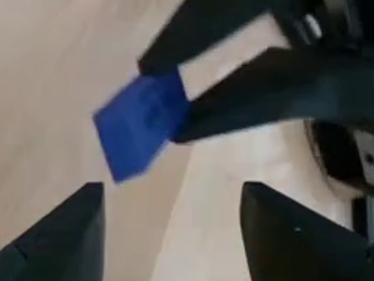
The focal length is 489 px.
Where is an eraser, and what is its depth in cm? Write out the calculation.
Pixel: (141, 125)
Edge pixels: (130, 82), (156, 156)
Apparent size = sqrt((156 - 130)^2 + (156 - 82)^2) = 78 px
Physical size ≈ 2.2 cm
Distance = focal length * physical size / apparent size = 489 * 2.2 / 78 = 13.8 cm
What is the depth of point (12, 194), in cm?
22.5
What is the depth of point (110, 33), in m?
0.329
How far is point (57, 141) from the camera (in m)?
0.258
